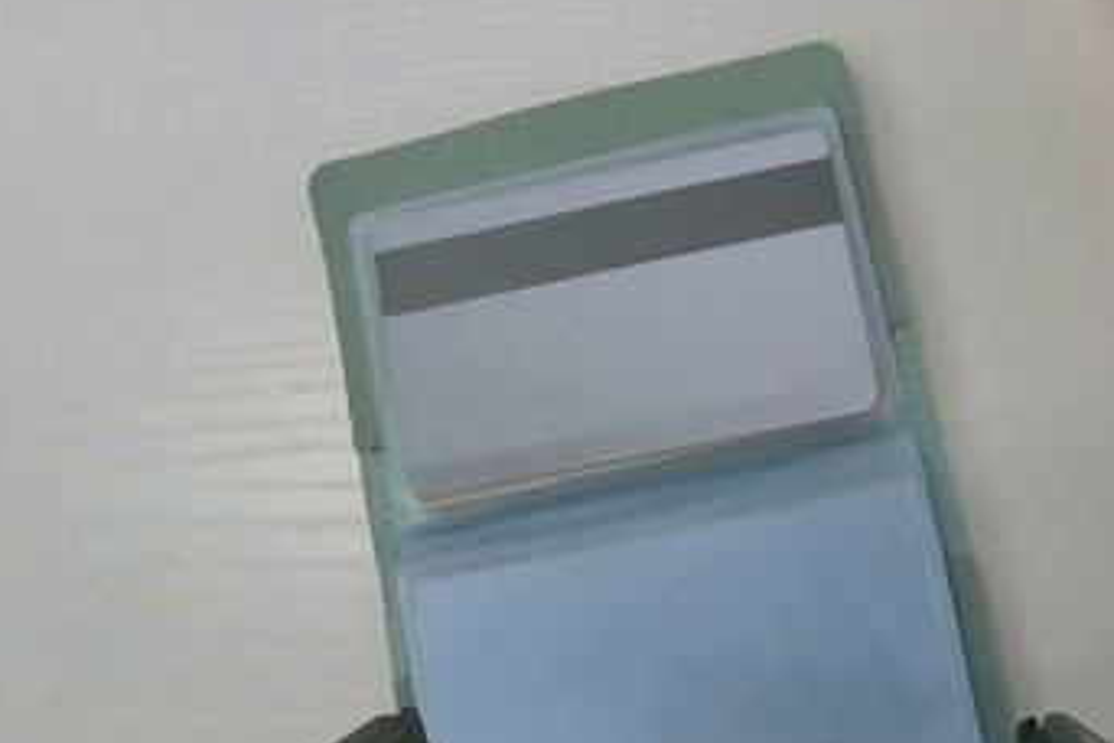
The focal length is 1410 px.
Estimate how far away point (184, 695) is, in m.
0.255
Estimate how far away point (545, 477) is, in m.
0.249
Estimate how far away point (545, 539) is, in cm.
24.8
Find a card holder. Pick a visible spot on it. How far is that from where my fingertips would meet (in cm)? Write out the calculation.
Where the fingertips would meet: pixel (717, 741), depth ≈ 15.0 cm
Card holder: pixel (685, 617), depth ≈ 24.4 cm
Forward = object depth − fingertip depth = 24.4 − 15.0 = 9.4 cm
Right of the fingertips ≈ -0.6 cm
Down from the fingertips ≈ -1.1 cm
Straight-line distance = √(forward² + right² + down²) = √(9.4² + (-0.6)² + (-1.1)²) = 9.5 cm
